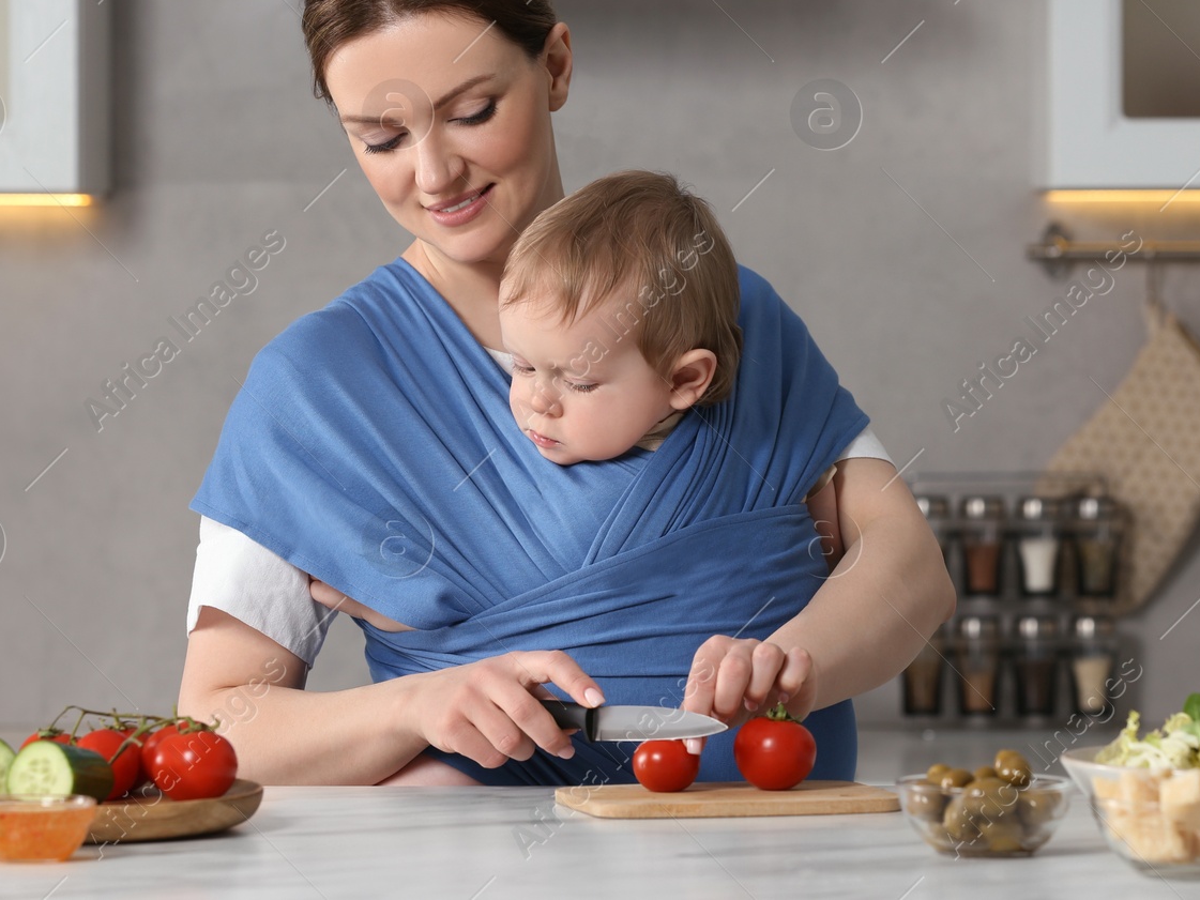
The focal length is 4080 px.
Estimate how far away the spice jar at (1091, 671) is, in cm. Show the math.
Edge pixels: (1096, 616), (1089, 715)
True size ≈ 15.4 cm
Size in pixels = √((1096 − 1089)² + (715 − 616)²) = 99 px
Distance from the camera = focal length × true size ÷ size in pixels = 4080 × 15.4 ÷ 99 = 634.7 cm
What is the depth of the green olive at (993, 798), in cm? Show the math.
Edge pixels: (961, 798), (1017, 798)
True size ≈ 4.6 cm
Size in pixels = 1017 − 961 = 56 px
Distance from the camera = focal length × true size ÷ size in pixels = 4080 × 4.6 ÷ 56 = 335.1 cm
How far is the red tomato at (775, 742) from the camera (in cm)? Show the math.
Edge pixels: (741, 773), (807, 729)
True size ≈ 6.9 cm
Size in pixels = √((807 − 741)² + (773 − 729)²) = 79 px
Distance from the camera = focal length × true size ÷ size in pixels = 4080 × 6.9 ÷ 79 = 356.4 cm
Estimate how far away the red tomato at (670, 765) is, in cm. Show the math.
Edge pixels: (632, 763), (699, 763)
True size ≈ 5.9 cm
Size in pixels = 699 − 632 = 67 px
Distance from the camera = focal length × true size ÷ size in pixels = 4080 × 5.9 ÷ 67 = 359.3 cm
